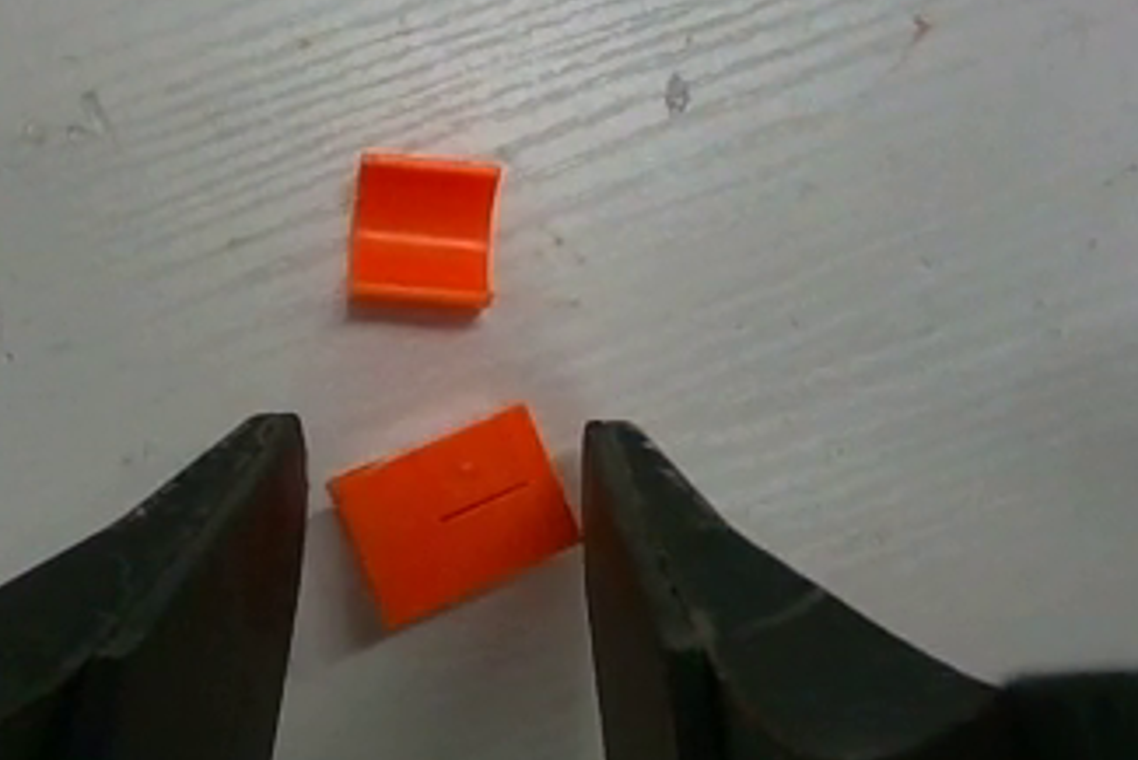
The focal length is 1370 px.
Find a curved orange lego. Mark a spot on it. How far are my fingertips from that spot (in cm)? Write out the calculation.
Where the fingertips would meet: at (462, 449), depth ~ 14.9 cm
Curved orange lego: at (425, 229), depth ~ 15.5 cm
Forward = object depth - fingertip depth = 15.5 - 14.9 = 0.6 cm
Right of the fingertips ~ -0.4 cm
Down from the fingertips ~ -2.4 cm
Total distance = sqrt(forward**2 + right**2 + down**2) = sqrt(0.6**2 + (-0.4)**2 + (-2.4)**2) = 2.5 cm
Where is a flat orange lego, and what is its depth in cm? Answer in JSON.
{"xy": [456, 509], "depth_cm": 15.2}
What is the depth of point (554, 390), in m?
0.160
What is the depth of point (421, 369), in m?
0.158
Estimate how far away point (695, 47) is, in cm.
16.6
